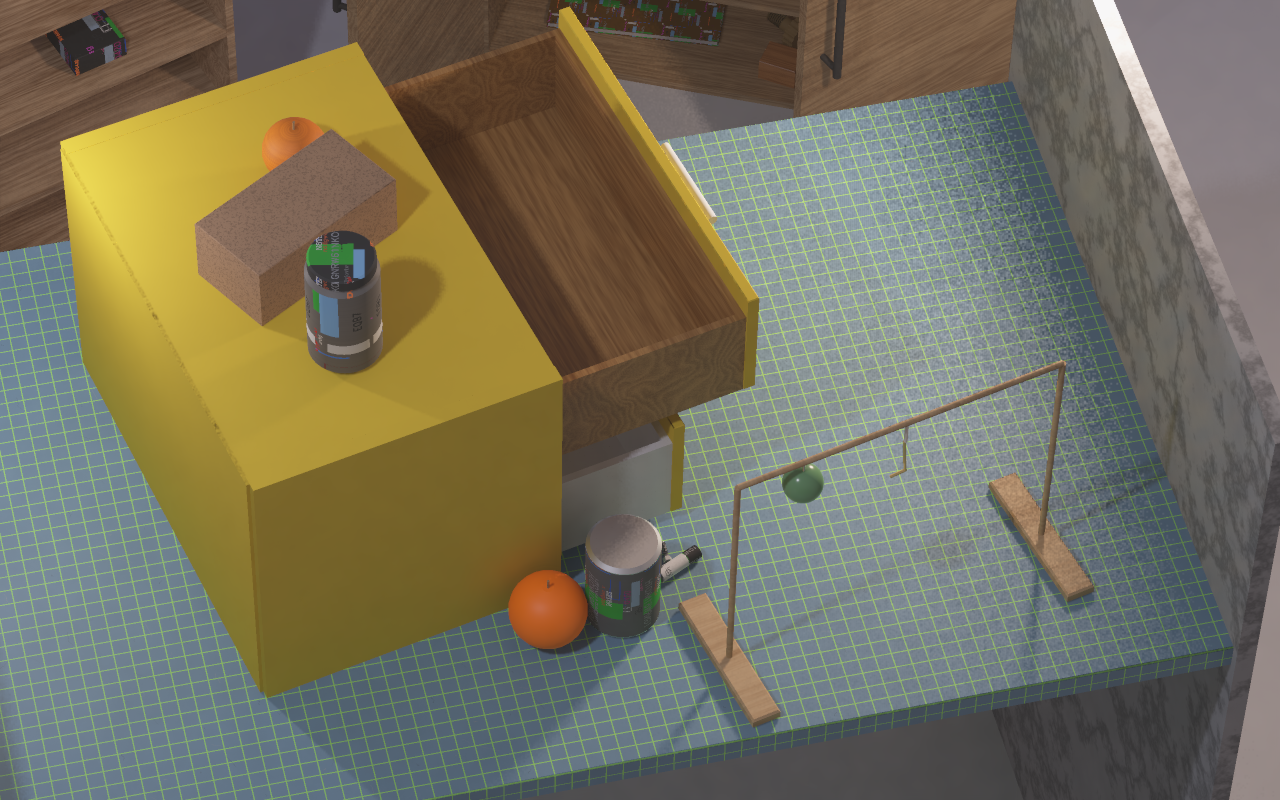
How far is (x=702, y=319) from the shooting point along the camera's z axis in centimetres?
502.7

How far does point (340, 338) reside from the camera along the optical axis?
476.9 centimetres

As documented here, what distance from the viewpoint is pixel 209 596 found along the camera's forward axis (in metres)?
5.048

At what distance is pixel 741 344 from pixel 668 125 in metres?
1.798

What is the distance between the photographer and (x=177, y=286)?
4.880 m

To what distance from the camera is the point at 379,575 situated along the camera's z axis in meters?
4.912

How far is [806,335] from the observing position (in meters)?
5.278

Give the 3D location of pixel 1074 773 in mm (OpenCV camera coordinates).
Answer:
(489, 420, 5780)

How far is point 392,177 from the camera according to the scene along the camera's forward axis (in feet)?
15.988

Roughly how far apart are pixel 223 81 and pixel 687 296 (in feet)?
4.697

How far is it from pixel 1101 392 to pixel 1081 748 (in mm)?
631

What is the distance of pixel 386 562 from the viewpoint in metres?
4.901

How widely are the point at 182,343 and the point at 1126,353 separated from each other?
1012mm

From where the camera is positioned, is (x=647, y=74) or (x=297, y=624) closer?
(x=297, y=624)

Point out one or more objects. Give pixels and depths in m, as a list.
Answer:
- jar (343,302): 4.729 m
- can (623,575): 4.946 m

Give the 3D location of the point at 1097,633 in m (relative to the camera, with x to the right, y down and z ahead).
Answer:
(0.449, 0.229, 5.042)

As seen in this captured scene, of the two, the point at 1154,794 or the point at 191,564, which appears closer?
the point at 191,564

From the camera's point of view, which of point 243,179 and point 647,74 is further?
point 647,74
